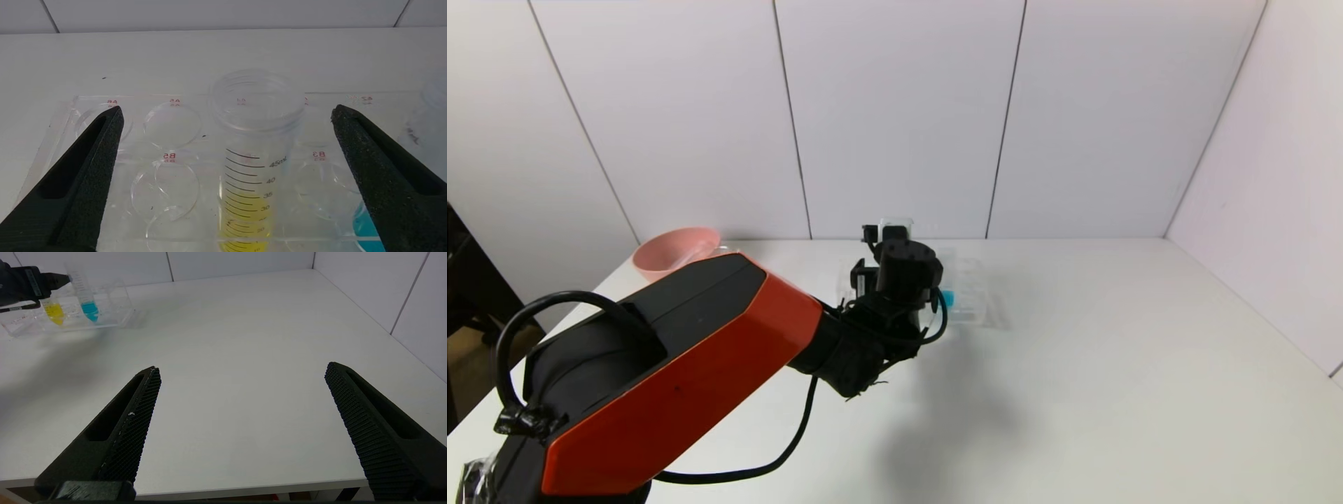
How far is the rack located at 66,116 from me, looking through this camera (centimetres)? Number only.
Answer: 23.8
What distance is the spot at pixel 40,63 from the camera at (centimetres)? Number only.
Answer: 28.0
Which one's further back, the spot at pixel 191,61 or the spot at pixel 38,136?
Answer: spot at pixel 191,61
distance camera the spot at pixel 327,191
In centimetres, please. Number only.
Answer: 20.3
Which of the spot at pixel 394,77 or the spot at pixel 25,143 is the shorter distance from the camera?
Answer: spot at pixel 25,143
